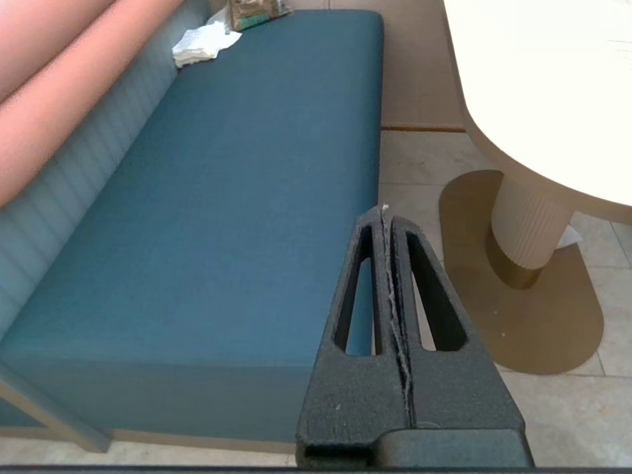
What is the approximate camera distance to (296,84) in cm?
103.3

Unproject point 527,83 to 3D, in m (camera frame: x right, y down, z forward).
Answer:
(0.217, -0.157, 0.435)

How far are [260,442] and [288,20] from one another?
112.1 cm

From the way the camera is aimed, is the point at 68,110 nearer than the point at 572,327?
Yes

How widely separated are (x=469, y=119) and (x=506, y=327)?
33.26 inches

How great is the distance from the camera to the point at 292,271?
25.82 inches

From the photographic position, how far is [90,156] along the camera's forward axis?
80.9cm

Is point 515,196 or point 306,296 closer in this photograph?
point 306,296

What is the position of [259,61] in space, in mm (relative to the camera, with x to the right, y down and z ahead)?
(-141, -448, 1128)

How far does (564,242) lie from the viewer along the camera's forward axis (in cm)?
126.0

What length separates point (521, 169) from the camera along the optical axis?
345mm

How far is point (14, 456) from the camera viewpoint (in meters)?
0.95

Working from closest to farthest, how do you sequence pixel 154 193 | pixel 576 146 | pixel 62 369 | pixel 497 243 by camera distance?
pixel 576 146 < pixel 62 369 < pixel 154 193 < pixel 497 243

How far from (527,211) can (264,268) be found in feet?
2.16

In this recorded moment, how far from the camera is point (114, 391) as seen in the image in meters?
0.67

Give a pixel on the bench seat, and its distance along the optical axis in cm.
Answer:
[236, 215], 74.7 cm

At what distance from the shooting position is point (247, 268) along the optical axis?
667 mm

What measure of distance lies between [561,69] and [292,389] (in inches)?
20.41
